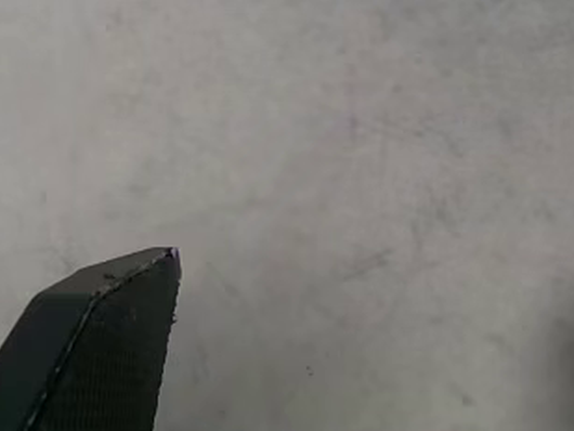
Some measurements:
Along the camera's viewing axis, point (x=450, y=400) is 9.6 centimeters out.
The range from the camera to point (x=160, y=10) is 14.1 centimeters.
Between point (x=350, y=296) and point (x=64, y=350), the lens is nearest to point (x=64, y=350).
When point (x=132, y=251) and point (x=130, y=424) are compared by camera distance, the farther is point (x=132, y=251).
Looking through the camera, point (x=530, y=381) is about 9.5 centimeters away.
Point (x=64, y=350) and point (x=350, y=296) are 5.0 centimeters apart.
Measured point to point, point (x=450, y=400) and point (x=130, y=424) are 4.1 centimeters apart.
